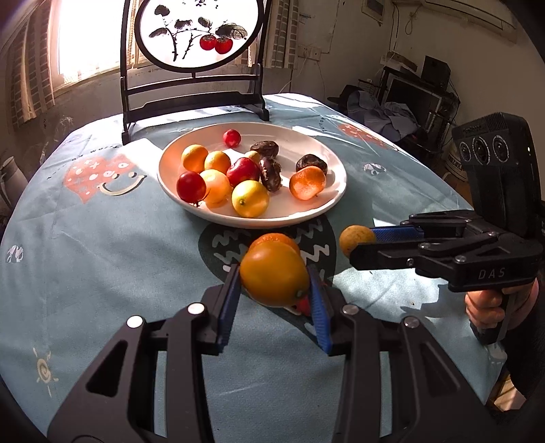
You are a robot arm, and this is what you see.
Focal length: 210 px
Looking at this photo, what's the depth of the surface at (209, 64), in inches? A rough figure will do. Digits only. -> 15
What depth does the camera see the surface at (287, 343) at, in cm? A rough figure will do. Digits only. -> 14
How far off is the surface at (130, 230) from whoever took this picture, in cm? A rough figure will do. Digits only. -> 19
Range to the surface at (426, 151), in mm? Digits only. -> 838
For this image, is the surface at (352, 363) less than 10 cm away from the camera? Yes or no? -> Yes
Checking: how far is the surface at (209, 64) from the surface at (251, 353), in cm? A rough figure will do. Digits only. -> 55
